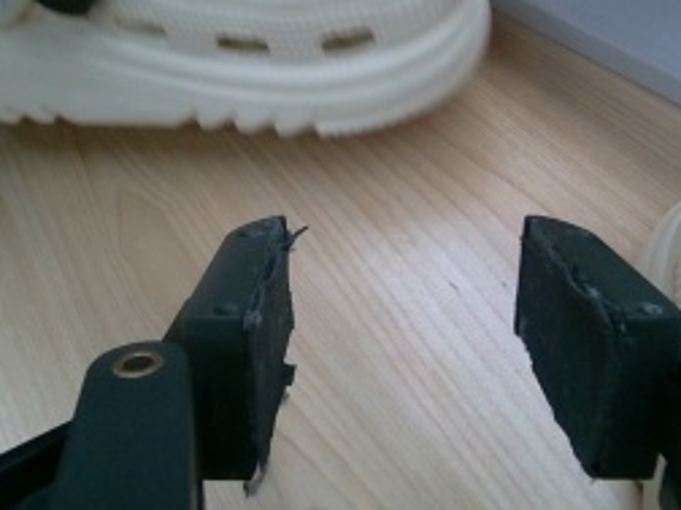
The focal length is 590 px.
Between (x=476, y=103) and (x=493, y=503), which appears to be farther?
(x=476, y=103)

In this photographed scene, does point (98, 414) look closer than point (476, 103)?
Yes

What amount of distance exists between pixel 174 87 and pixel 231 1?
4.0 cm

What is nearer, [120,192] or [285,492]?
[285,492]

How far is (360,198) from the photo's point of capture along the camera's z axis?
9.29 inches

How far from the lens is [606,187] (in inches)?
8.51

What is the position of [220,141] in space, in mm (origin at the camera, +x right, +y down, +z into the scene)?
(-54, -51, 265)

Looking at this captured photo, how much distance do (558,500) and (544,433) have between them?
0.76 inches

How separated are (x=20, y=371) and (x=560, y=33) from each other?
0.262m

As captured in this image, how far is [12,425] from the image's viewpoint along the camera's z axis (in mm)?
218

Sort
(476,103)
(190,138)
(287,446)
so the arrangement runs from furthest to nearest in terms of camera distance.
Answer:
(190,138) → (476,103) → (287,446)

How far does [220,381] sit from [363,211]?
0.538 ft

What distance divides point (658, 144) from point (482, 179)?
0.068 meters

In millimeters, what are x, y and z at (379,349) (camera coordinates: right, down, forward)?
(14, 32, 204)

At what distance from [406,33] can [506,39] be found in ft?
0.266

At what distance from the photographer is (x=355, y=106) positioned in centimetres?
21.2

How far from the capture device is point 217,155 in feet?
0.860

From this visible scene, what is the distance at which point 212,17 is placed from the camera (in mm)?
192

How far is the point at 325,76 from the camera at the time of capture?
20.5 centimetres

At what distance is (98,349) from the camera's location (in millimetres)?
227

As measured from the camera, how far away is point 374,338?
206mm

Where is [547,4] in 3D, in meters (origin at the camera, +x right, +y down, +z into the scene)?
(0.093, -0.113, 0.257)

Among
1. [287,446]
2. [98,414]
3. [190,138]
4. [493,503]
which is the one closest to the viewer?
[98,414]
